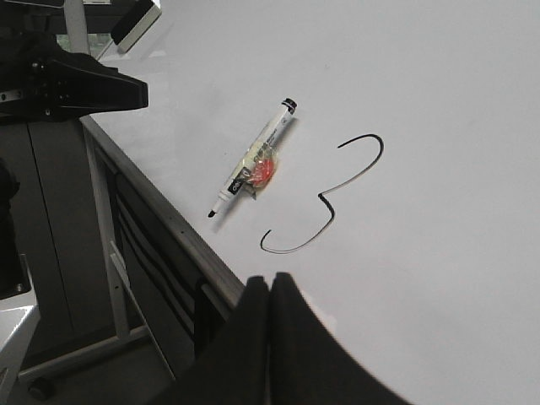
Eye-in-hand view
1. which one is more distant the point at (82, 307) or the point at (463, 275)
the point at (82, 307)
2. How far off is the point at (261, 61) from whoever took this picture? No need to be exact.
0.51 metres
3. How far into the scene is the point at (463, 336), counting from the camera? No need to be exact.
0.24 metres
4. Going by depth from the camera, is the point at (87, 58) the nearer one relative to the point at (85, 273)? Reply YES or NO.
YES
